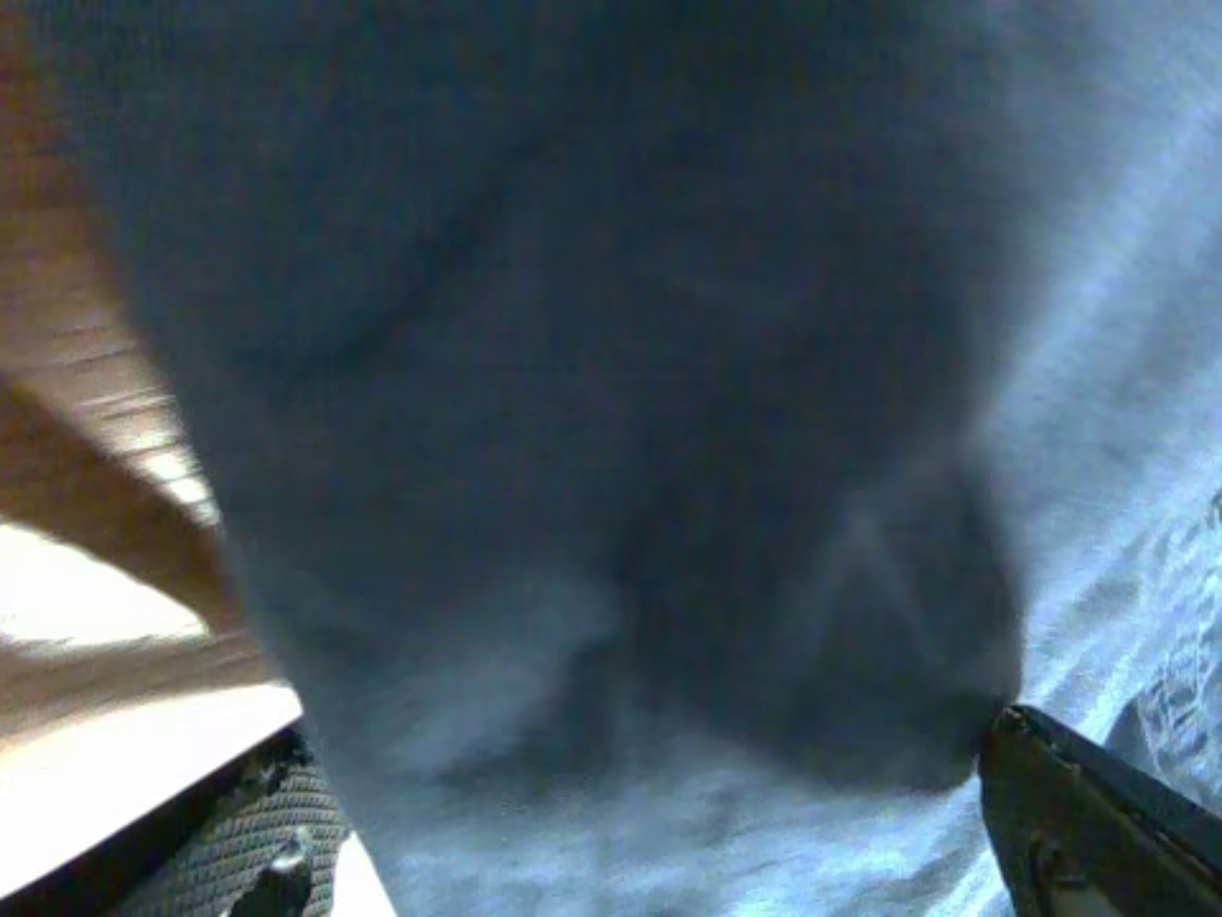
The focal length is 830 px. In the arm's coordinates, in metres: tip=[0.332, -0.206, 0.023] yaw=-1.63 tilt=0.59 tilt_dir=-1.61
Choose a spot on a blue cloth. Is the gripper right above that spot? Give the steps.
Blue cloth: pixel (793, 357)
Where the gripper would land: (598, 678)
Gap right in the picture ≈ 0.031 m
Gap up in the picture ≈ 0.038 m
Picture right, in the arm's axes = (cos(yaw), sin(yaw)) = (cos(-1.63), sin(-1.63)) = (-0.059, -0.998)
Picture up, in the arm's axes = (-sin(yaw), cos(yaw)) = (0.998, -0.059)
Move = gap right · picture right + gap up · picture up = 0.031 · (-0.059, -0.998) + 0.038 · (0.998, -0.059) = (0.036, -0.033) m
Goal = tip + move = (0.332, -0.206) + (0.036, -0.033) = (0.368, -0.239) m
Length of the move = √(0.036² + (-0.033)²) = 0.049 m
Lined up (within 0.02 m)? 0.049 ≥ 0.02, so no
